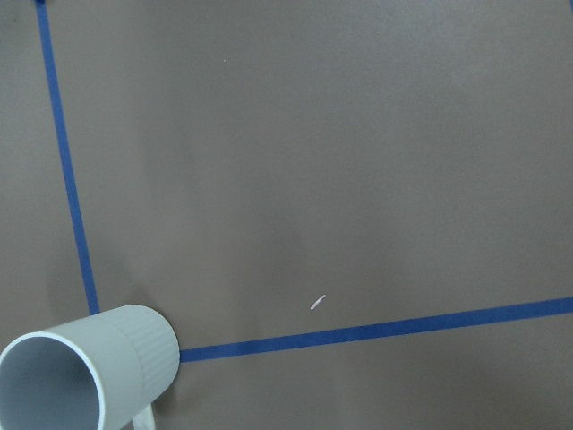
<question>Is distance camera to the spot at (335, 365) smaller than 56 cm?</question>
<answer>Yes.</answer>
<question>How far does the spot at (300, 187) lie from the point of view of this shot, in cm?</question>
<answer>30.6 cm.</answer>
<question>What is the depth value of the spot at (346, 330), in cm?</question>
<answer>29.8 cm.</answer>
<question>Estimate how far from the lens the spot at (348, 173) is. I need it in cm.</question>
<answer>29.7 cm.</answer>
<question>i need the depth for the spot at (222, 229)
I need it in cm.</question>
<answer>32.0 cm.</answer>
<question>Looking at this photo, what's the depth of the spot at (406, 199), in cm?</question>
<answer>28.8 cm.</answer>
